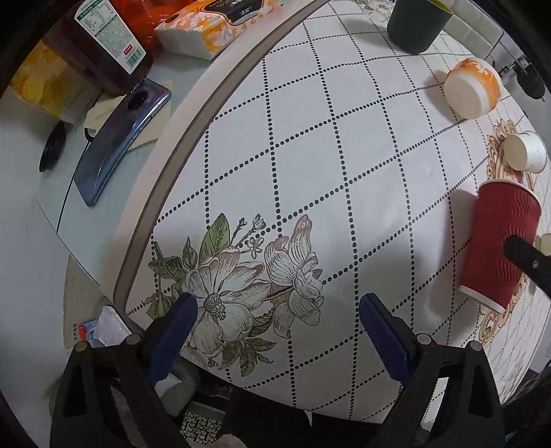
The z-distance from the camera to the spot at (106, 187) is 6.7 inches.
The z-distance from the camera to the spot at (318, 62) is 6.5 inches.
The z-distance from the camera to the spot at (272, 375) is 6.0 inches.
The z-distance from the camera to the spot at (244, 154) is 6.4 inches.
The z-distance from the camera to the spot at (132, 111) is 6.4 inches.
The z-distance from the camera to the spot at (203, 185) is 6.4 inches.
